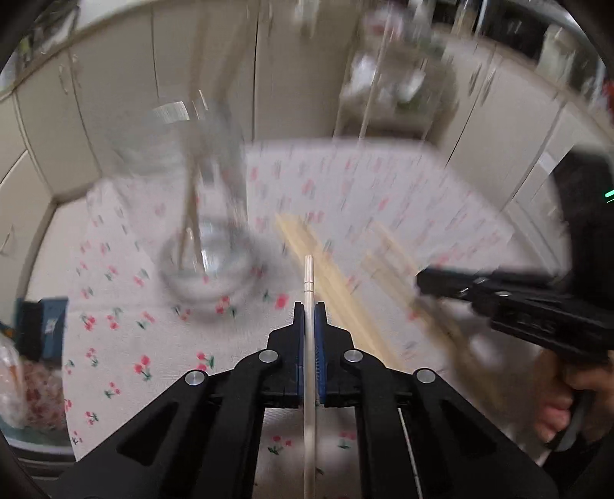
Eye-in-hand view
So which is further, the single wooden chopstick @ x=309, y=281 or the cherry-print tablecloth @ x=384, y=184? Answer in a sentence.
Of the two, the single wooden chopstick @ x=309, y=281 and the cherry-print tablecloth @ x=384, y=184, the farther is the cherry-print tablecloth.
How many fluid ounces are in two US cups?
Two US cups hold 16 US fluid ounces.
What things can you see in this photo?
There is a black gripper, thin wooden sticks, a clear glass container, a patterned tablecloth, a second black device near a hand, pale cabinets and a shelf rack.
What's the depth of the point at x=133, y=399 in this frame? Answer in a sentence.
The point at x=133, y=399 is at a depth of 10.1 centimeters.
Measure the cherry-print tablecloth @ x=384, y=184 to the point at x=325, y=416, straight line. Answer in a sentence.
The distance from the cherry-print tablecloth @ x=384, y=184 to the point at x=325, y=416 is 24.8 centimeters.
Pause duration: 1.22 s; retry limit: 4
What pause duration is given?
The pause duration given is 1.22 s.
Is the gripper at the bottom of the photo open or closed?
Closed on a thin stick
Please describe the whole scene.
A black gripper holds a thin pale stick over a table covered with a white cloth printed with small red and green designs. A clear glass container with sticks in it stands on the left, more sticks lie on the table, and a hand is near another black device on the right. Pale cabinets and a shelf rack are blurred in the background.
